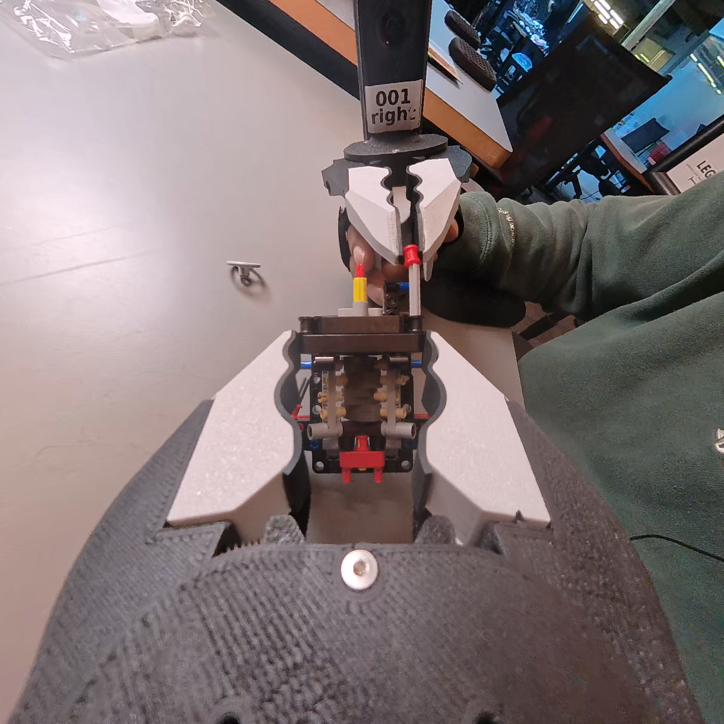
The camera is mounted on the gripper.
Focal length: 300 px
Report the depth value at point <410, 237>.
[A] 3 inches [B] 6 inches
[B]
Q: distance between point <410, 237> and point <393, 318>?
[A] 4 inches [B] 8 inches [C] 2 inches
[C]
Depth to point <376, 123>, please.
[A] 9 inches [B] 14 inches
[A]
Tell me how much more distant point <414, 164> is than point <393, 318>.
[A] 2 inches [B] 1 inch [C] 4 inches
[A]
